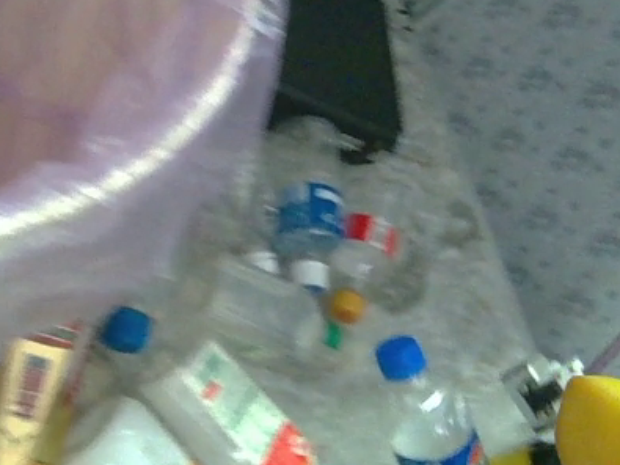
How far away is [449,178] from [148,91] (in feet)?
2.195

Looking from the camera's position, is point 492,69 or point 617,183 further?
point 492,69

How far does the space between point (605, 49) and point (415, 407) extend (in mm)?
568

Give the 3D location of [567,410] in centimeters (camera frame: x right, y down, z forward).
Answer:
(3.8, 2.6, 9.8)

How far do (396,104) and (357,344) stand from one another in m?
0.255

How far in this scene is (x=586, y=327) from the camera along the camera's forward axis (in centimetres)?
83.0

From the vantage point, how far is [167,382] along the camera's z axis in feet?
1.337

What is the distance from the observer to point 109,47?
26.1 cm

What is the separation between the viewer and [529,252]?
870 mm

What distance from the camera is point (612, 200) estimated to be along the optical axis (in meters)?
0.792

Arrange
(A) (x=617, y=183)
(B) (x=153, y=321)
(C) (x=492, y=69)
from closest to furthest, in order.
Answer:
(B) (x=153, y=321), (A) (x=617, y=183), (C) (x=492, y=69)

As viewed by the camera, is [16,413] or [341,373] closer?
[16,413]

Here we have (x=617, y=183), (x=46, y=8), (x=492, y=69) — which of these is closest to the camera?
(x=46, y=8)

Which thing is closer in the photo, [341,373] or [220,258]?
[220,258]

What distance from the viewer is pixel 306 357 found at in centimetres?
55.0

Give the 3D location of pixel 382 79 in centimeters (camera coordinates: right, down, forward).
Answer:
(7.6, -16.5, 66.2)

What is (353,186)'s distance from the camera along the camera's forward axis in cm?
67.3

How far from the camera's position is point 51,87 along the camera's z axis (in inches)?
11.93

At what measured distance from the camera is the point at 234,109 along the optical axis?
175 mm

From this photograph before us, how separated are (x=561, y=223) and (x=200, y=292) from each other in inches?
21.23

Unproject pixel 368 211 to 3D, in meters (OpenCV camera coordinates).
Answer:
(0.061, -0.024, 0.675)

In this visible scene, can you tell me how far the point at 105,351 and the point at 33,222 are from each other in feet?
1.101

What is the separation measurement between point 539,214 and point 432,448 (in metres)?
0.515
